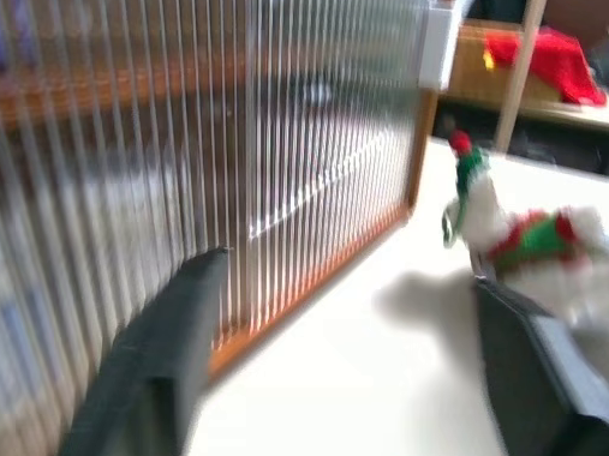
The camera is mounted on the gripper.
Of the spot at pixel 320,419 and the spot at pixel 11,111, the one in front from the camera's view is the spot at pixel 11,111.
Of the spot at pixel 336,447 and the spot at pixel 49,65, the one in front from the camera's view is the spot at pixel 49,65.
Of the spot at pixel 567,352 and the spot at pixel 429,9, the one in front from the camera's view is the spot at pixel 567,352.
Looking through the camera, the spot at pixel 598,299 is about 26.4 cm away.
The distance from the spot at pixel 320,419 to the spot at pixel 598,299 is 17.5 cm.
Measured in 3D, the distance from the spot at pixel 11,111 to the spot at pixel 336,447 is 18.3 cm.
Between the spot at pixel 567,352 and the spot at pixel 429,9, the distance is 29.3 cm.
